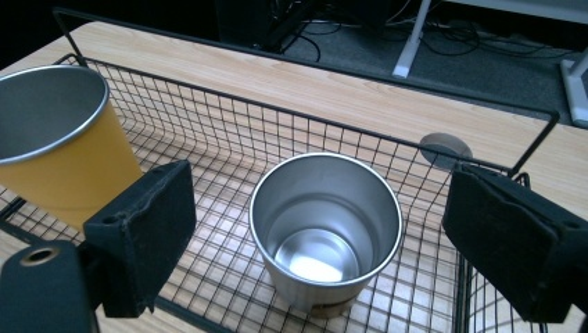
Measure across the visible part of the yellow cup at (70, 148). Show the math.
Actual span ≈ 10.6 cm
Edges: (70, 65), (70, 224)
Span in the image = 224 - 65 = 159 px
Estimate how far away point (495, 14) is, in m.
1.639
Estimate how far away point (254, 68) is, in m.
0.388
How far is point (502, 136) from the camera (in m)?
0.307
